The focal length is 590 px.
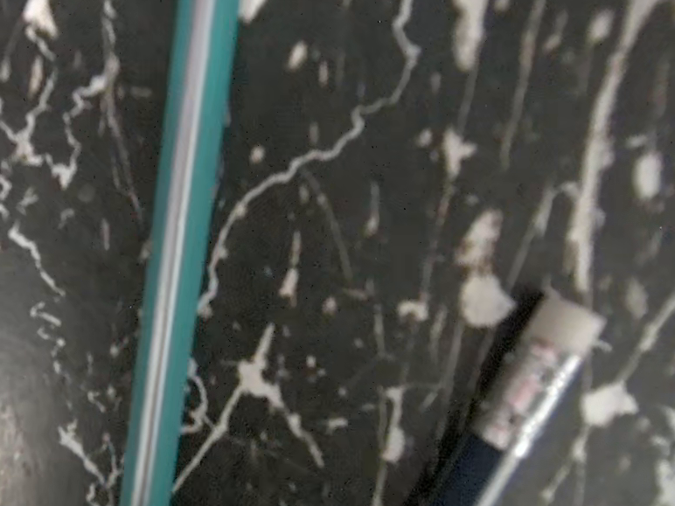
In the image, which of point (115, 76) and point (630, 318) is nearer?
point (115, 76)

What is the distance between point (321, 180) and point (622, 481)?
0.199 feet

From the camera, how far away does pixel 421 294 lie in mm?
87

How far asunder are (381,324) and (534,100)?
0.102 feet

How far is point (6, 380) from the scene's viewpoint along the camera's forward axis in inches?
2.90

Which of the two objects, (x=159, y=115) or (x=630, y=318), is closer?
(x=159, y=115)

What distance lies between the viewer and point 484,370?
91 millimetres

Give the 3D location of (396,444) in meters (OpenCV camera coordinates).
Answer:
(0.008, 0.026, 0.090)

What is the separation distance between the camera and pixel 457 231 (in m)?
0.086

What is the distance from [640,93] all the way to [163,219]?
59 millimetres

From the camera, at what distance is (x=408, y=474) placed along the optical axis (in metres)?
0.092

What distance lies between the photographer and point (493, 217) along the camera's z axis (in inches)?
3.42

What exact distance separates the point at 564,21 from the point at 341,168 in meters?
0.029

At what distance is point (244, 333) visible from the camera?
81 mm

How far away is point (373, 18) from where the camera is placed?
0.078 meters

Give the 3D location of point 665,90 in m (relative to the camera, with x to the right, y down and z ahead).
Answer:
(0.037, -0.018, 0.089)

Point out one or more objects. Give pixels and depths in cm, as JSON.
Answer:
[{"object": "teal pencil", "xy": [181, 214], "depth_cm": 7.3}]
